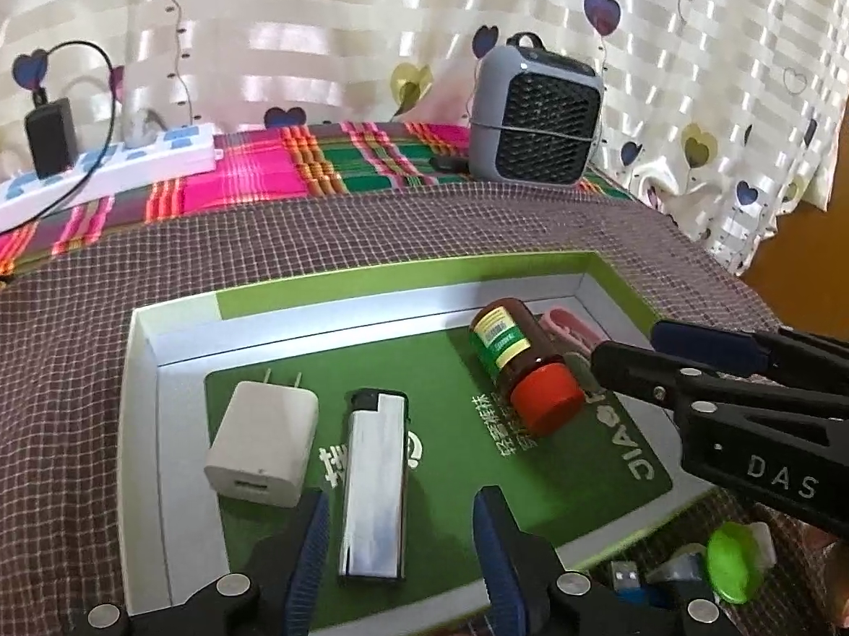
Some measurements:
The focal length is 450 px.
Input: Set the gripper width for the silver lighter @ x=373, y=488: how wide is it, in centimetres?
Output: 2.1 cm
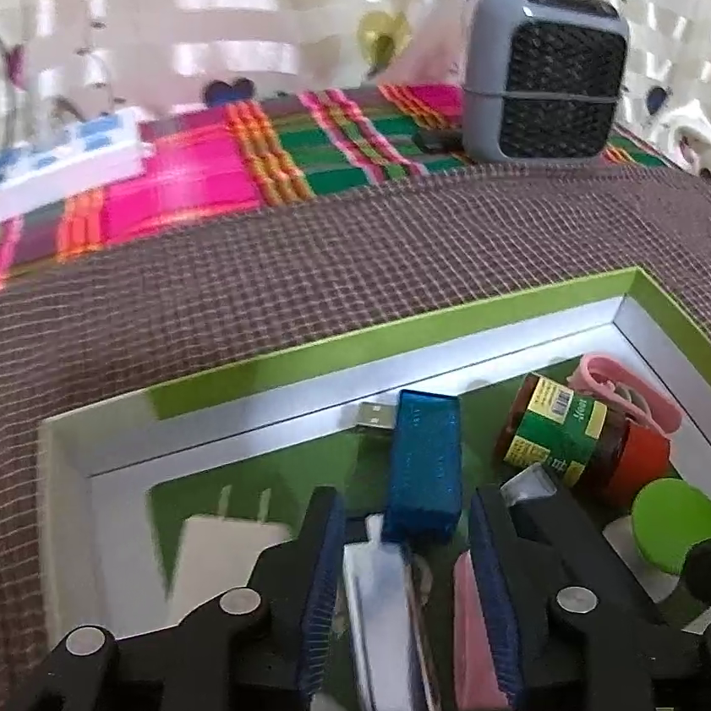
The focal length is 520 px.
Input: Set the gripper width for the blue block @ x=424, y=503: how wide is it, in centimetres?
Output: 2.1 cm
